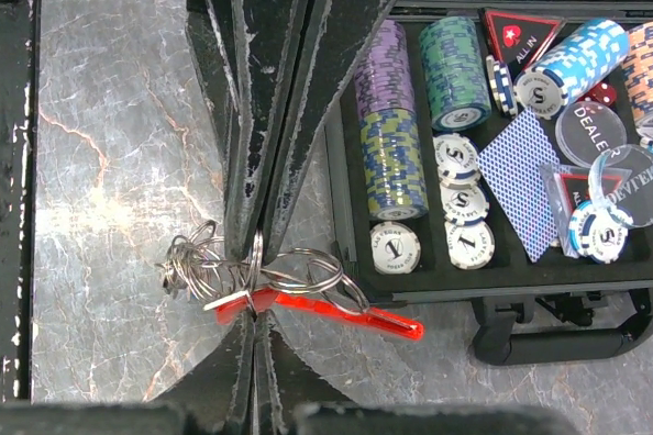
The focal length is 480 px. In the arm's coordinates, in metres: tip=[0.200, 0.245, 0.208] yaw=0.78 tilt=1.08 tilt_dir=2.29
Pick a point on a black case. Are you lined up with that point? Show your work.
Black case: pixel (565, 285)
Where the gripper would land, going straight down: (228, 339)
Error right in the picture ≈ 0.220 m
Error up in the picture ≈ 0.034 m
Picture right, in the arm's axes = (cos(yaw), sin(yaw)) = (cos(0.78), sin(0.78)) = (0.711, 0.703)
Picture up, in the arm's axes = (-sin(yaw), cos(yaw)) = (-0.703, 0.711)
Move = error right * picture right + error up * picture up = 0.220 * (0.711, 0.703) + 0.034 * (-0.703, 0.711) = (0.133, 0.179) m
Target = tip + move = (0.200, 0.245) + (0.133, 0.179) = (0.333, 0.424) m
Distance to move = sqrt(0.133^2 + 0.179^2) = 0.223 m
Lined up (within 0.02 m)? 0.223 >= 0.02, so no
